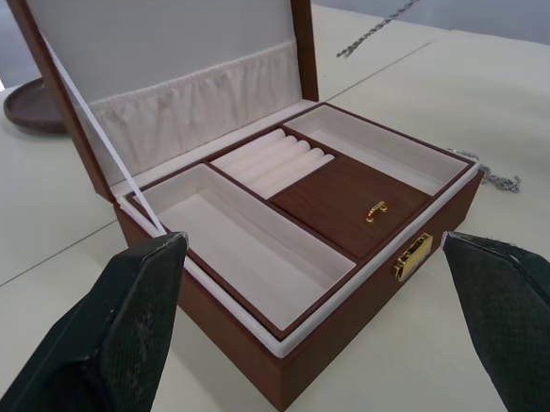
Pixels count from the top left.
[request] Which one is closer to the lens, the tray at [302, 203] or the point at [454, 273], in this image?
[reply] The point at [454, 273]
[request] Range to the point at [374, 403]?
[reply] 20.8 cm
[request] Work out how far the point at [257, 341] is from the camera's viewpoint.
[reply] 18.0 cm
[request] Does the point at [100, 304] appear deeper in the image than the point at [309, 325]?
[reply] No
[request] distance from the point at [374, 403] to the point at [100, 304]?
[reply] 19.2 cm
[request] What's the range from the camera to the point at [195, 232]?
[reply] 26.1 cm
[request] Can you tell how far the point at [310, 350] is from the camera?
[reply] 18.7 cm
